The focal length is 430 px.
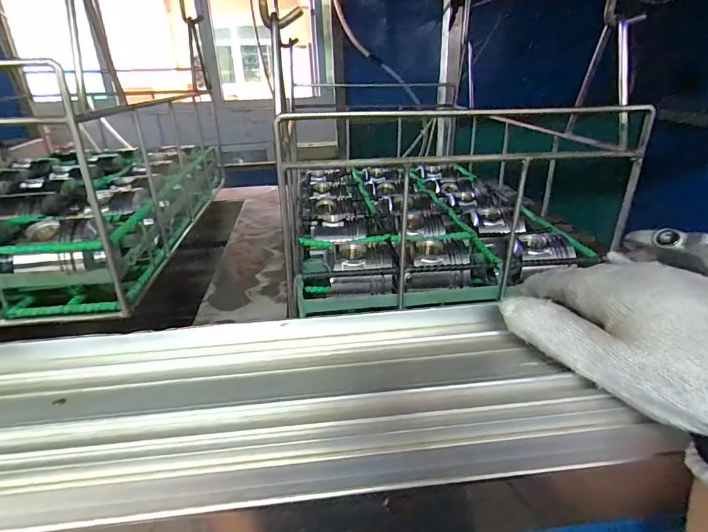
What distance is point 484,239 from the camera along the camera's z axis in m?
0.77

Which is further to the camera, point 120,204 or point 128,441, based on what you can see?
point 120,204

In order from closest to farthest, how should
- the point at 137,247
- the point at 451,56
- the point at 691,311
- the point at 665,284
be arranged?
the point at 691,311, the point at 665,284, the point at 137,247, the point at 451,56

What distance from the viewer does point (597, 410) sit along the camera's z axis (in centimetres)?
24.0

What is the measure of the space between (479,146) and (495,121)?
12.5cm

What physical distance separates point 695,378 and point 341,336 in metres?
0.19

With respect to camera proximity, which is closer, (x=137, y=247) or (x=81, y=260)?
(x=81, y=260)

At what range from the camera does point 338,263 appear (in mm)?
647

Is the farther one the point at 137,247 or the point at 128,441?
the point at 137,247

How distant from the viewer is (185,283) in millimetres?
1480

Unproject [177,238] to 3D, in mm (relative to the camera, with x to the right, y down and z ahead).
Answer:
(-352, -55, 859)

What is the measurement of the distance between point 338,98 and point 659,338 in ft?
6.17

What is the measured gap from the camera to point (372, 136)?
163.5 cm

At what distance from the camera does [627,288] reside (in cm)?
24.6

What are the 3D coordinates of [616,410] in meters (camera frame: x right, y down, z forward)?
(0.146, 0.080, 0.238)

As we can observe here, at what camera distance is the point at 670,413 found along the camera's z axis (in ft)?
0.70

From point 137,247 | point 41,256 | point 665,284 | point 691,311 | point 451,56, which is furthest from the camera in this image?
point 451,56

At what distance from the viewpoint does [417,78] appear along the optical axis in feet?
5.24

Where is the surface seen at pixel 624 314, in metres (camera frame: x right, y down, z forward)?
(0.147, 0.026, 0.234)

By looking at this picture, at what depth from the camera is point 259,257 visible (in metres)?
0.98

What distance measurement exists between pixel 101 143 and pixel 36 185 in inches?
16.77

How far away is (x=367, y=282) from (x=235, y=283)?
34.4 cm

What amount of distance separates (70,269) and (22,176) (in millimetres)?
538
